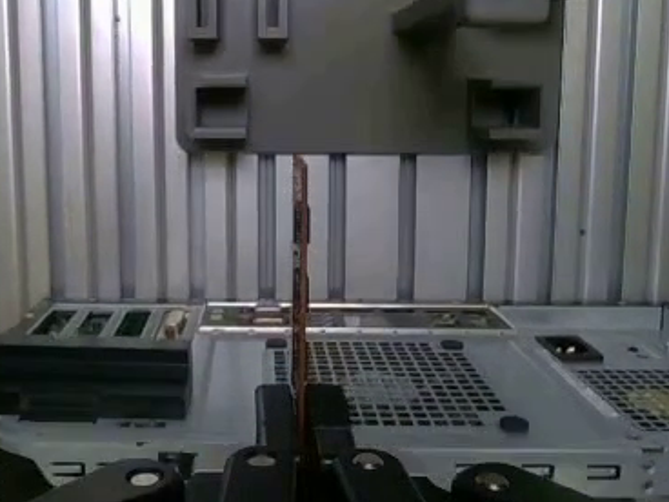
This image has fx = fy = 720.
Depth estimate for the point at (364, 404), please. Reply in plain English.

I'd estimate 11.1 inches.

which one is more distant the point at (602, 377) or the point at (404, 215)
Reply in plain English.

The point at (404, 215) is more distant.

Work out how far the point at (435, 451) is from the camera's viewpoint. Reply in plain English.

It's roughly 9.9 inches from the lens.

What's the depth to the point at (593, 350)? Reply in plain English.

The depth is 15.3 inches.

distance camera the point at (108, 70)
Reply in plain English.

14.7 inches from the camera.

From the camera, how far is the point at (668, 355)? Reply in plain English.

I'd say 15.4 inches.

